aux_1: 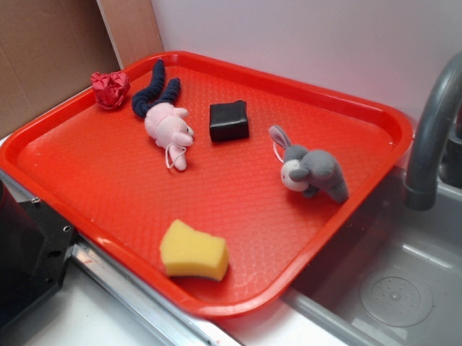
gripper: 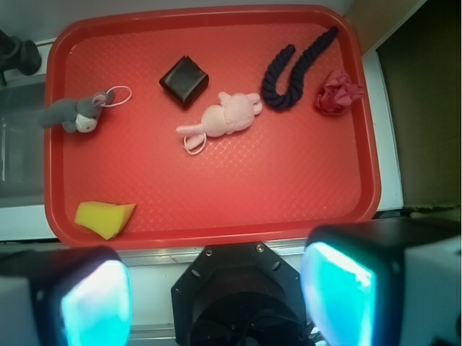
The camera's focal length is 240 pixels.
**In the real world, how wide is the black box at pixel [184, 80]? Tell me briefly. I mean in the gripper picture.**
About 45 millimeters, judging by the image.

